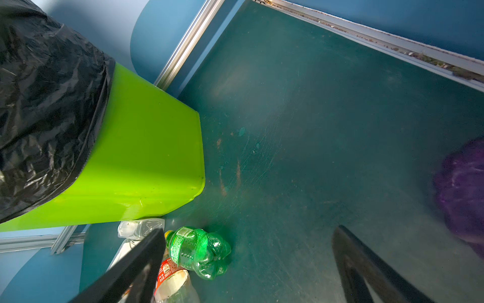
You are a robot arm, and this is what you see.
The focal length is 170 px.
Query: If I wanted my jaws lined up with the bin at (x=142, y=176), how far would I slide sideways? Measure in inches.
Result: The lateral move that lines the hand up with the bin at (x=142, y=176) is 6.5 in left.
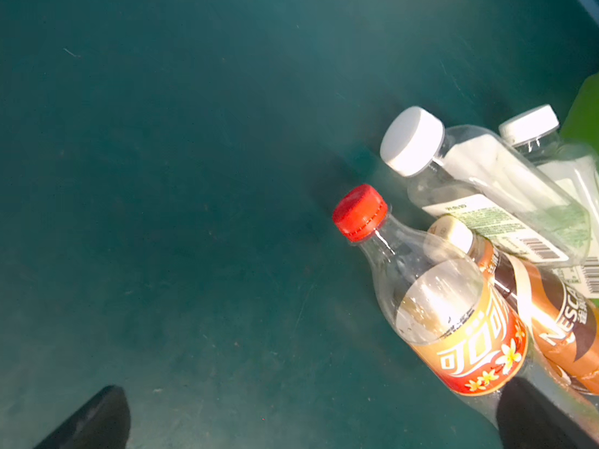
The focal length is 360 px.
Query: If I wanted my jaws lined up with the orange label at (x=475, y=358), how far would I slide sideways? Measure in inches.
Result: The lateral move that lines the hand up with the orange label at (x=475, y=358) is 3.6 in right.
